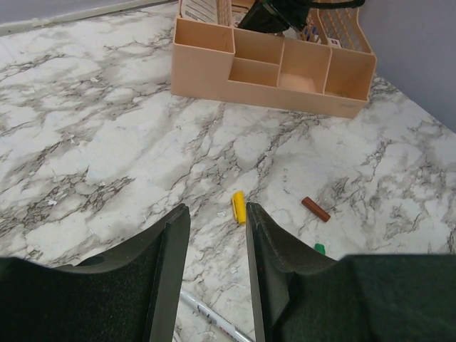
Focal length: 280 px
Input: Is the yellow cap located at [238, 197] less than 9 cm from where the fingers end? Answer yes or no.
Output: No
